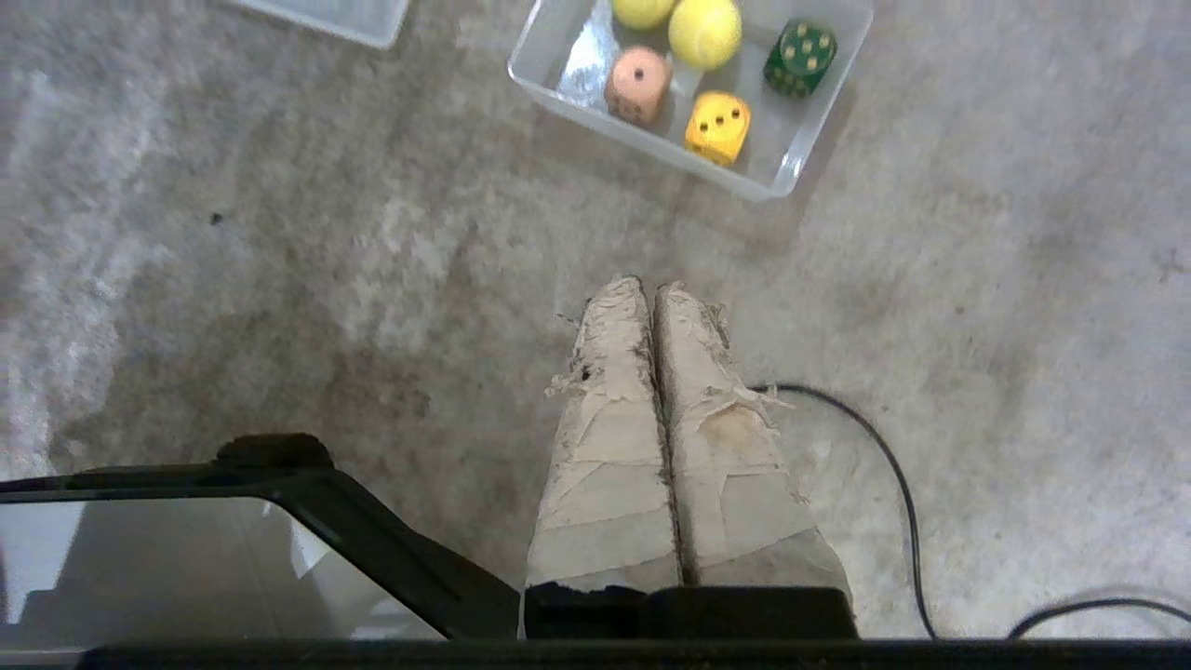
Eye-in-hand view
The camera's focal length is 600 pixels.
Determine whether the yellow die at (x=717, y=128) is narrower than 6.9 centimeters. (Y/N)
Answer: Y.
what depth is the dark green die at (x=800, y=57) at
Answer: 51.9 centimeters.
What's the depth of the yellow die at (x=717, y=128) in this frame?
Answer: 52.2 centimeters.
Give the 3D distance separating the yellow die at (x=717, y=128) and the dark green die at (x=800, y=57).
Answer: 9.6 centimeters.
